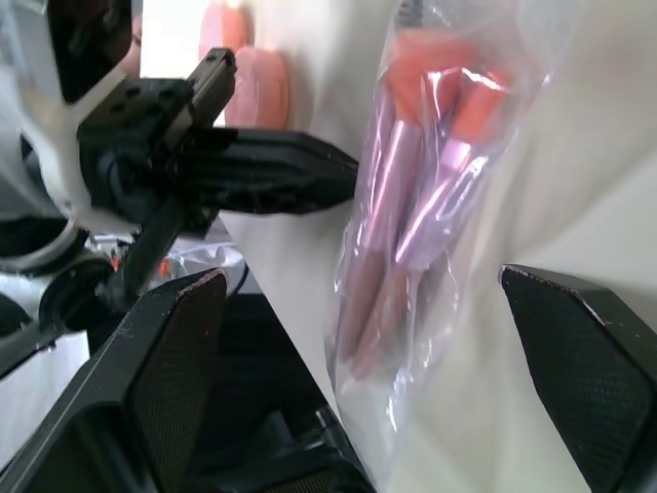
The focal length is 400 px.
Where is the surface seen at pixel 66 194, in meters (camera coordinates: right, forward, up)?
(-0.097, 0.146, 0.018)

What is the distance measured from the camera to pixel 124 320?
0.223 ft

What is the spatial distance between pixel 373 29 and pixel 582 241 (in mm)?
101

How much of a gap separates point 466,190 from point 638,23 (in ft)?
0.16

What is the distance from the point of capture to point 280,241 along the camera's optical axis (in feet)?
0.71

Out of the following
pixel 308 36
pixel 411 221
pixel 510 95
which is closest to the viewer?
pixel 510 95

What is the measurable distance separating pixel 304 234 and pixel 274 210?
4.3 centimetres

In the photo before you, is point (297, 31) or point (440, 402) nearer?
point (440, 402)

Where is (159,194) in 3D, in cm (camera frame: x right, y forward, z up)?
(-6.4, 15.0, 1.8)

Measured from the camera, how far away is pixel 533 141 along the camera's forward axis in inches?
3.75

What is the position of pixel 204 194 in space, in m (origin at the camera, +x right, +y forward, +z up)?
(-0.047, 0.151, 0.018)

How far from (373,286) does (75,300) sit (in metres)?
0.26

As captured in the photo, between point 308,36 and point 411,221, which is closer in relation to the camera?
point 411,221

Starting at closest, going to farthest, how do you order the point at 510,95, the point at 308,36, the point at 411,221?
the point at 510,95 < the point at 411,221 < the point at 308,36

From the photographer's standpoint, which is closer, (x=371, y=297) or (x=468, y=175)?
(x=468, y=175)

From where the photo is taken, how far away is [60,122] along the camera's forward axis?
13.5 centimetres

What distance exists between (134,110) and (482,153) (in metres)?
0.12

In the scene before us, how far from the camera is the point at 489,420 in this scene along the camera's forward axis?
110 millimetres

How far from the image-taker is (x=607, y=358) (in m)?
0.06

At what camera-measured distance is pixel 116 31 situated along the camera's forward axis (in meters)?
0.14

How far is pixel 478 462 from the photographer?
11.4 cm

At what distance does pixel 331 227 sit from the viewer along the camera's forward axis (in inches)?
6.74

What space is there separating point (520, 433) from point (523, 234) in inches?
2.00
